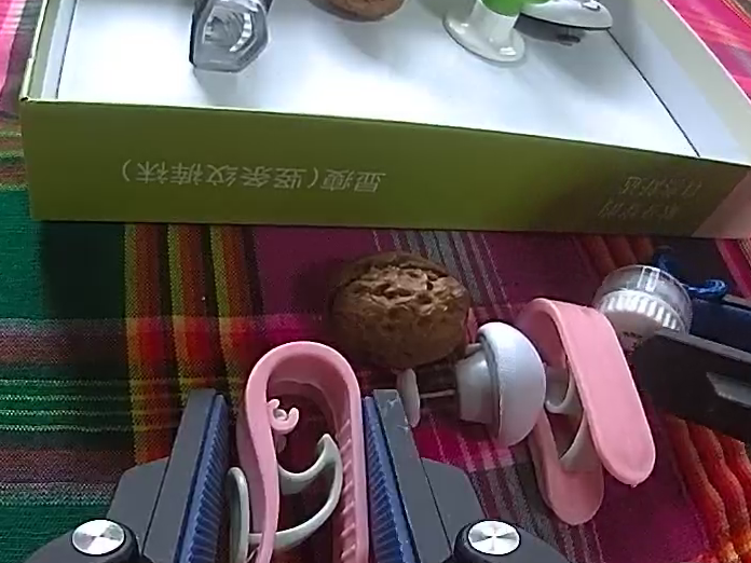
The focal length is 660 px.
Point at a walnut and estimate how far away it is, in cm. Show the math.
Position in the image: (400, 309)
Edges: (329, 301), (466, 320)
Apparent span = √((466 - 329)² + (320 - 301)²) = 138 px
Physical span ≈ 2.8 cm
Depth = focal length × physical span / apparent span = 660 × 2.8 / 138 = 13.4 cm
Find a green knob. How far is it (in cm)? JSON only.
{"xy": [503, 1], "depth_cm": 22.5}
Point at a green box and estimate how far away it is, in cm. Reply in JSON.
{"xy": [400, 174], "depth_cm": 15.2}
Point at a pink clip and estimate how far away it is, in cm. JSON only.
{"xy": [303, 427], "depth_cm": 12.3}
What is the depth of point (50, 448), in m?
0.119
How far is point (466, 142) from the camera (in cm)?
14.6
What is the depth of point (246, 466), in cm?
11.1
